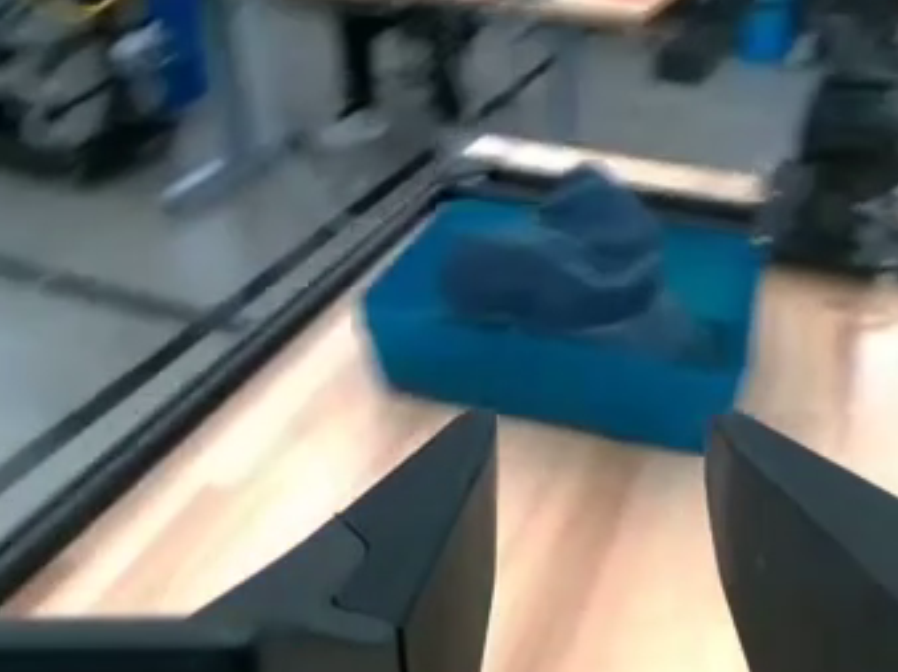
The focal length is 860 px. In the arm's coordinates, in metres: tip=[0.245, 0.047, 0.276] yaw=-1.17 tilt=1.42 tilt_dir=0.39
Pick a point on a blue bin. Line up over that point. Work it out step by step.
Blue bin: at (588, 386)
Spot straight below the gripper: below the picture
Offset right in the picture ≈ 0.036 m
Offset up in the picture ≈ 0.362 m
Picture right, in the arm's axes = (cos(yaw), sin(yaw)) = (cos(-1.17), sin(-1.17)) = (0.390, -0.921)
Picture up, in the arm's axes = (-sin(yaw), cos(yaw)) = (0.921, 0.390)
Move = offset right * picture right + offset up * picture up = 0.036 * (0.390, -0.921) + 0.362 * (0.921, 0.390) = (0.347, 0.108) m
Target = tip + move = (0.245, 0.047) + (0.347, 0.108) = (0.592, 0.155) m
Length of the move = sqrt(0.347^2 + 0.108^2) = 0.363 m
Lined up already (within 0.02 m)? 0.363 >= 0.02, so no
